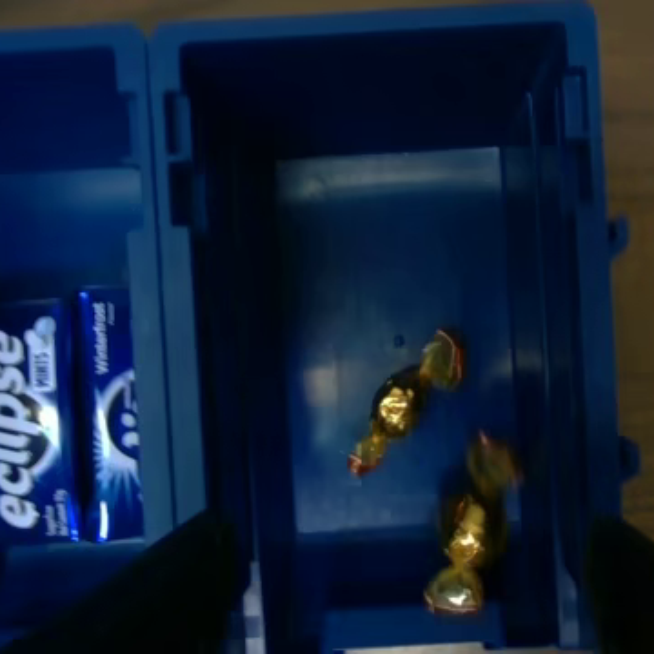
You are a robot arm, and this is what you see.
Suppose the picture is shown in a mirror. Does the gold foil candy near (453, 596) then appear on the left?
yes

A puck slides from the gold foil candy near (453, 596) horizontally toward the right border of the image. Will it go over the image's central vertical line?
no

